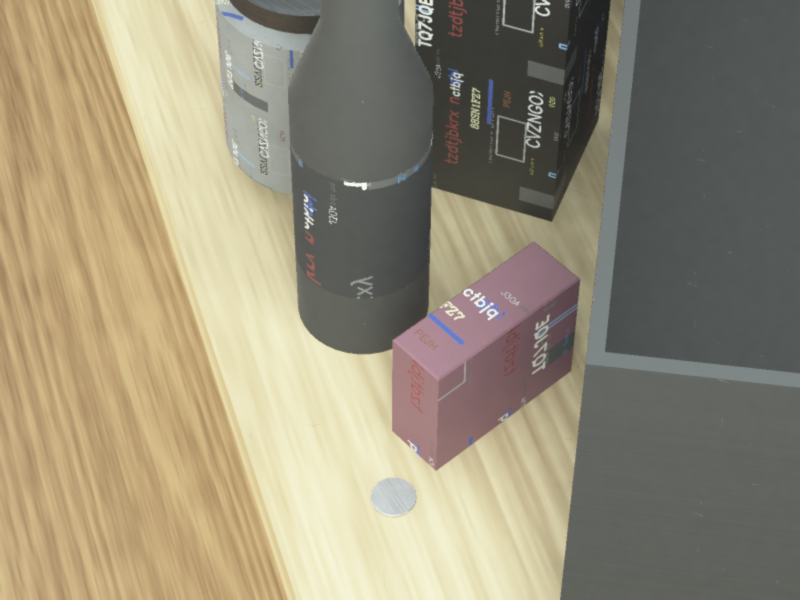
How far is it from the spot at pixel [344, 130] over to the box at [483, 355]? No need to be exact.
~113 millimeters
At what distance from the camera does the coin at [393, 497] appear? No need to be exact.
About 989 millimeters.
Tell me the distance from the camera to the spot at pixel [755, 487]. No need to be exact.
Looks like 800 millimeters.
